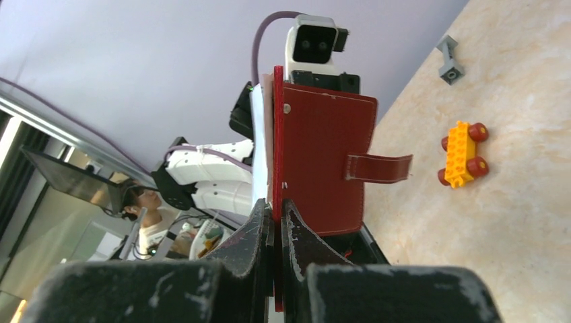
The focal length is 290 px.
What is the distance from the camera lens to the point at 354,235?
0.561 meters

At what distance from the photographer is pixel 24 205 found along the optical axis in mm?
3524

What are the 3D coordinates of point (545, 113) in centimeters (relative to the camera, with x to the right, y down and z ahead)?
(33.1, -6.4, 36.6)

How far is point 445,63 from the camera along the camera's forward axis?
1.875 feet

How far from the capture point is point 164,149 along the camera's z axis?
0.805 meters

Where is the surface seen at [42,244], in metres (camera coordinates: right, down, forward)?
(-3.074, 1.026, 3.638)

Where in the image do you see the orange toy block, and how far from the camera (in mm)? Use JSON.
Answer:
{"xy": [461, 153], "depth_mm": 416}

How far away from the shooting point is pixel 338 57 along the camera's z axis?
763 millimetres

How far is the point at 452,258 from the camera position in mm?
373

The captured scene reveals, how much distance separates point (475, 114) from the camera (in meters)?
0.475

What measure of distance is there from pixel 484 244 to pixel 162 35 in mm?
774

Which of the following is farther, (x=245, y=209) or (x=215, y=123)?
(x=215, y=123)

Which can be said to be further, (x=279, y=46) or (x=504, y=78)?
(x=279, y=46)

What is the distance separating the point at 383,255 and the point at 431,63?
47.6 centimetres

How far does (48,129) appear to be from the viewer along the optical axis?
74.6 cm

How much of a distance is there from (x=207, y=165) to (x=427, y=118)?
0.440 metres

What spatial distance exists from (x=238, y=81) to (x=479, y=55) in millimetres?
536

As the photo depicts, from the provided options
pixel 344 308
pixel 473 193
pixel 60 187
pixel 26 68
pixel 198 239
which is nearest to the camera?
pixel 344 308
